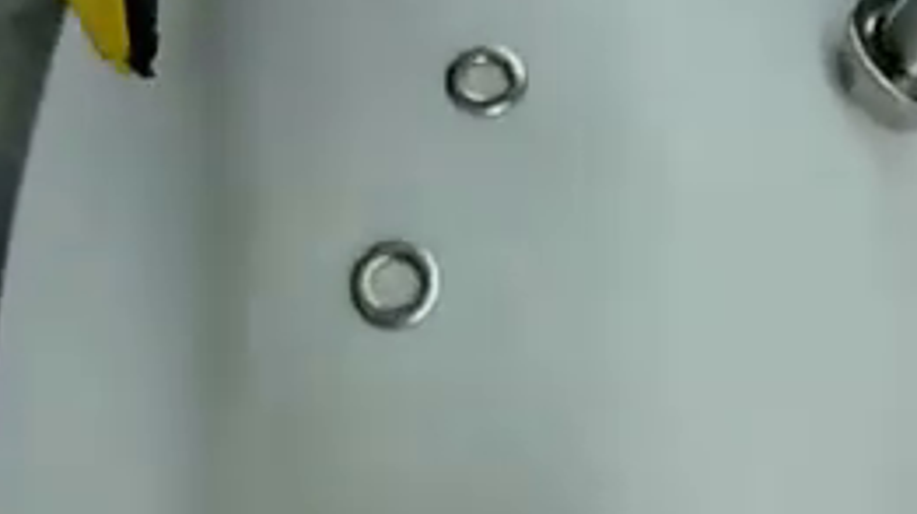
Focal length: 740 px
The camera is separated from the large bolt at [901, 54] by 14.5 cm.
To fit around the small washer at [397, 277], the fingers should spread 1.9 cm.
